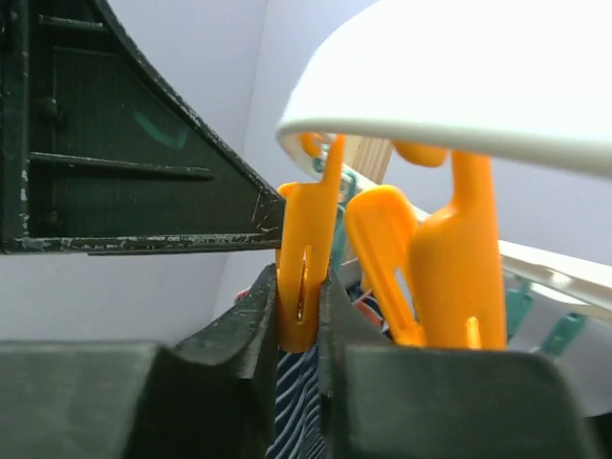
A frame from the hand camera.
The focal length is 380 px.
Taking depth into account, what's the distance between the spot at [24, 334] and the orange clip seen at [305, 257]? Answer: 0.567 m
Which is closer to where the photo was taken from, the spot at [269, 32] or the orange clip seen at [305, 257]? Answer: The orange clip seen at [305, 257]
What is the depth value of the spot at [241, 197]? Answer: 0.123 m
